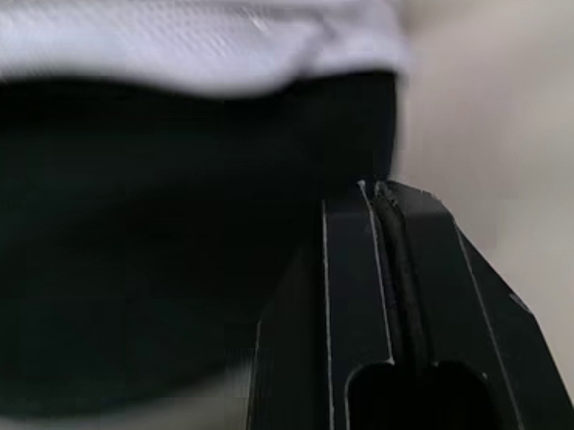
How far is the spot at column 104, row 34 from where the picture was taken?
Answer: ~0.082 meters
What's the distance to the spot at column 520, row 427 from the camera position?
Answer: ~0.055 meters
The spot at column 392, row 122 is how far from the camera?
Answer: ~0.112 meters
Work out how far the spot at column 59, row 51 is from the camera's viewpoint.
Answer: ~0.081 meters
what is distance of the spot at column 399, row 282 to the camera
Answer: ~0.067 meters
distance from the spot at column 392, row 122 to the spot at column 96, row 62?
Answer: ~0.055 meters
